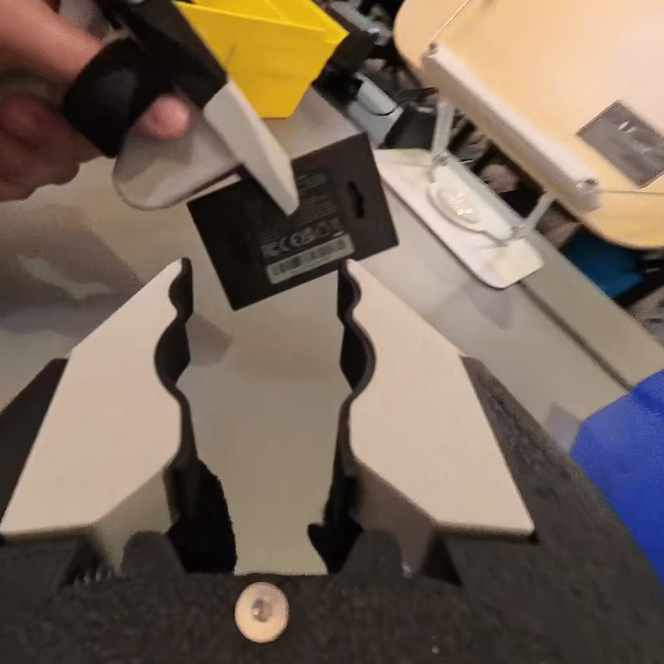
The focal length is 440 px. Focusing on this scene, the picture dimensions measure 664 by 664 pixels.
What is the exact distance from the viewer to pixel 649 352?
0.597 m

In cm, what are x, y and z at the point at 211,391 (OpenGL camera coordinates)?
(-6.9, -3.3, -24.1)

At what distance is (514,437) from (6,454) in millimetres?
85

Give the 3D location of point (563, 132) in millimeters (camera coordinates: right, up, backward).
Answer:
(197, 175, -407)

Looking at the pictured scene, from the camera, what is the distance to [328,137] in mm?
519

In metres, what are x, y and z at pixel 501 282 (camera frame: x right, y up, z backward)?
(0.176, 0.056, -0.502)

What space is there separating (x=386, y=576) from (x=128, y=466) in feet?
0.134

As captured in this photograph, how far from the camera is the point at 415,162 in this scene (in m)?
0.594

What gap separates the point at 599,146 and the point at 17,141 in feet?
1.414

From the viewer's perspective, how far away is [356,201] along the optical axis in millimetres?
195

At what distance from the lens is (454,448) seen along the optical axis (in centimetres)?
7.8

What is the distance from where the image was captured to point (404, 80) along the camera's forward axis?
300.0 centimetres

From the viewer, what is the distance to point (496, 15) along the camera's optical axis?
1.392ft

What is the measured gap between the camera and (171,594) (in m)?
0.051

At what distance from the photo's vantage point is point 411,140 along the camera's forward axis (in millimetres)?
599
